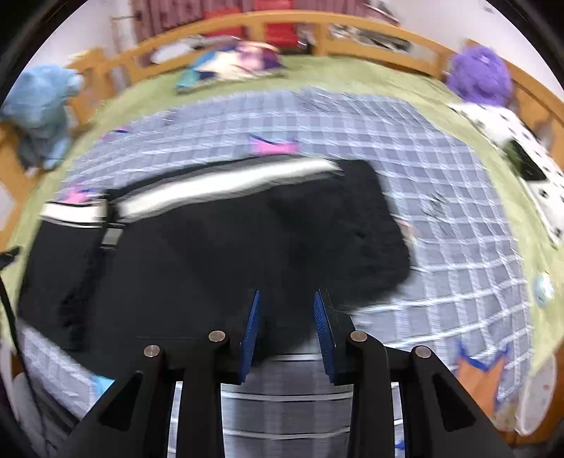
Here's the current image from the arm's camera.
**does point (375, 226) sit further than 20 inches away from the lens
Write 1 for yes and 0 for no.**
0

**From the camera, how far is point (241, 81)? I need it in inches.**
21.5

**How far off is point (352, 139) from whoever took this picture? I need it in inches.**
13.1

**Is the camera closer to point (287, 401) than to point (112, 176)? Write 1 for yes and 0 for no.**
1

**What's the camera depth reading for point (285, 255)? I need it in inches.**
8.5

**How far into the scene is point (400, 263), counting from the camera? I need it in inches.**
8.1

